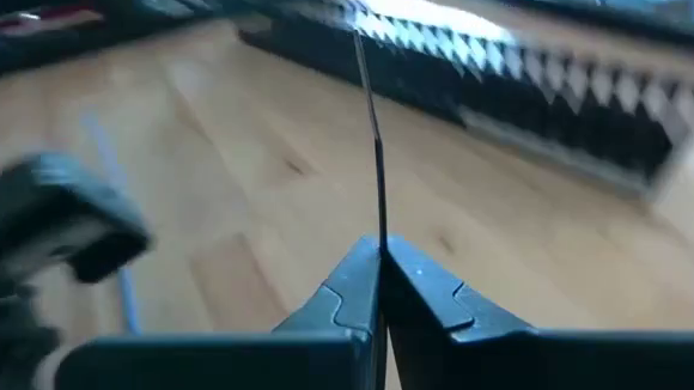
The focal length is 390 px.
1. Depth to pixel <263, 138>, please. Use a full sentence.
Along the camera's viewing axis, pixel <263, 138> is 27.1 centimetres out.
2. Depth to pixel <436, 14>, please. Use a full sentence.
Along the camera's viewing axis, pixel <436, 14> is 43.2 centimetres out.
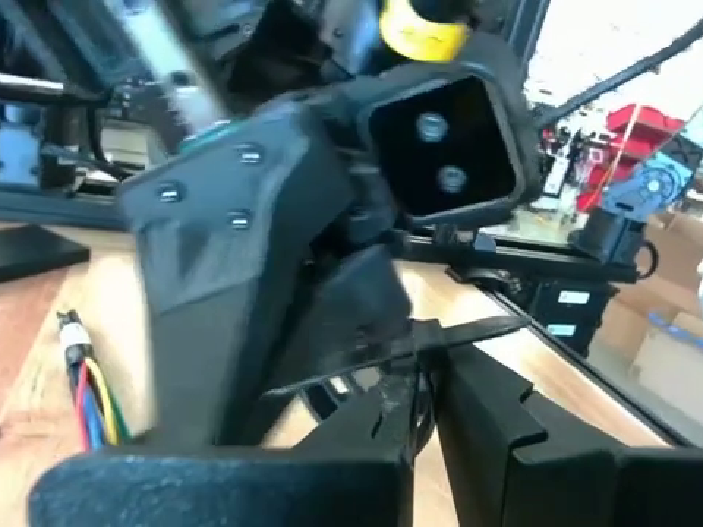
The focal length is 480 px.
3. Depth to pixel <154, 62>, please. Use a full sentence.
Along the camera's viewing axis, pixel <154, 62> is 12.2 centimetres out.
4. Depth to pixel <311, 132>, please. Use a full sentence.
Along the camera's viewing axis, pixel <311, 132> is 11.9 centimetres out.
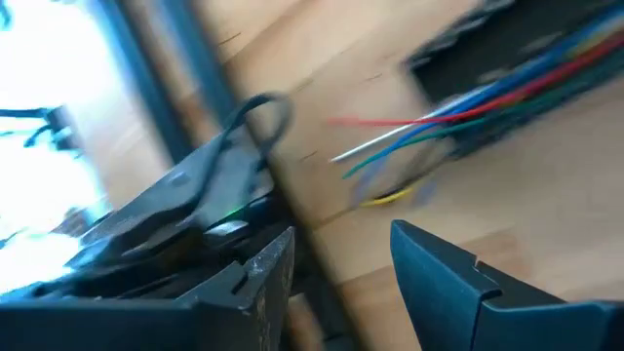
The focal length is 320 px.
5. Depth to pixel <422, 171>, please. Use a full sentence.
Along the camera's viewing axis, pixel <422, 171> is 18.6 centimetres out.
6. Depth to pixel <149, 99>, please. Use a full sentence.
Along the camera's viewing axis, pixel <149, 99> is 26.5 centimetres out.
